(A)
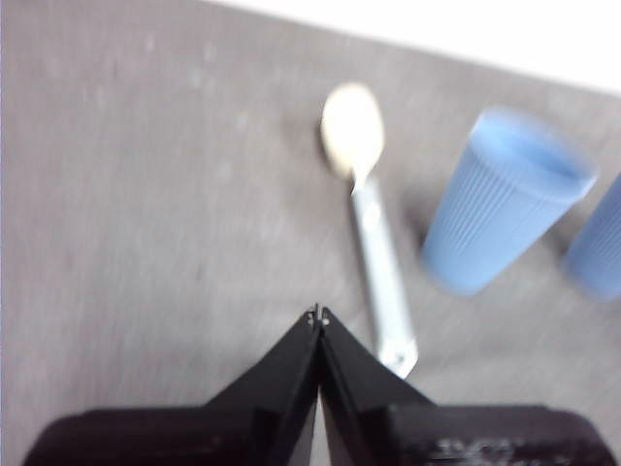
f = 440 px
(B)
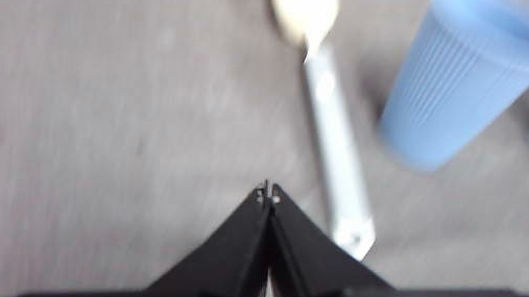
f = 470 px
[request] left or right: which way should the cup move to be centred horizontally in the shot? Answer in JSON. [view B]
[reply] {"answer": "left"}
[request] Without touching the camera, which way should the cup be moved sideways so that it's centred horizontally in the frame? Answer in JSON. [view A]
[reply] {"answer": "left"}
